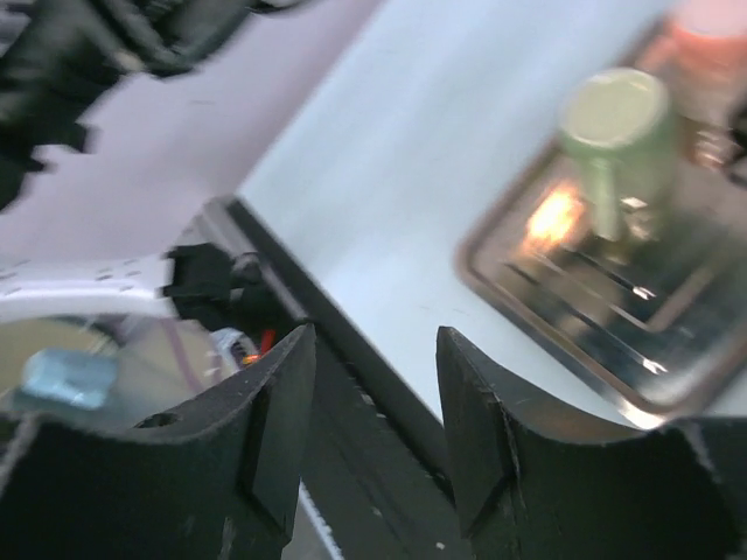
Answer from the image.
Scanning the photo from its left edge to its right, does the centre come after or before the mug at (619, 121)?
before
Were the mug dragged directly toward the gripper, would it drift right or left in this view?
left
